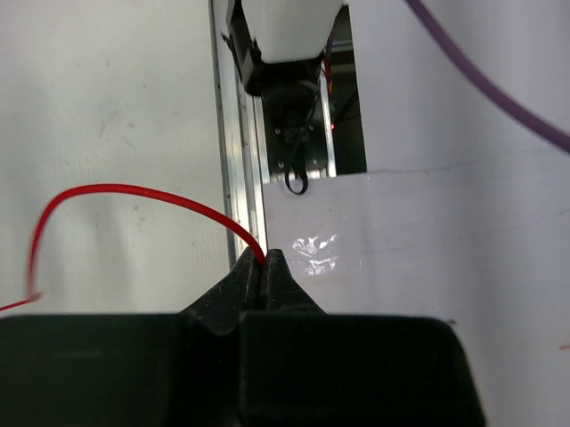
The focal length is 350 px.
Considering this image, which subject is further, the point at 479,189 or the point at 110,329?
the point at 479,189

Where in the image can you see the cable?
[134,190]

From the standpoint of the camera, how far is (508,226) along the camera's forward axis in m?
0.41

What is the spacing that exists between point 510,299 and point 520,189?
130 millimetres

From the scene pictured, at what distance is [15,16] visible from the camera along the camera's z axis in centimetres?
41.6

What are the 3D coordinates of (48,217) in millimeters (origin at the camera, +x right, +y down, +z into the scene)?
(-273, 1, 411)

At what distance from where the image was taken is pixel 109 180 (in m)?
0.41

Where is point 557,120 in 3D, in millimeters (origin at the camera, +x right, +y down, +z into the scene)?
(328, -114, 407)

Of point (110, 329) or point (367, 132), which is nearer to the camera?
point (110, 329)

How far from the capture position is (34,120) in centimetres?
41.3

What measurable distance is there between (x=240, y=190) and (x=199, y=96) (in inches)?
4.79

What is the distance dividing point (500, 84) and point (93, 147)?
0.49 meters

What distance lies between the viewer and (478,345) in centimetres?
40.3

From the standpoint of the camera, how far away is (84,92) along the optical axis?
0.41 meters

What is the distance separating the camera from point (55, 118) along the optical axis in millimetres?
413

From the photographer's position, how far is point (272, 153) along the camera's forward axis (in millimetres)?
408

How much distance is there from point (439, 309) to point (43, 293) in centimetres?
46.6
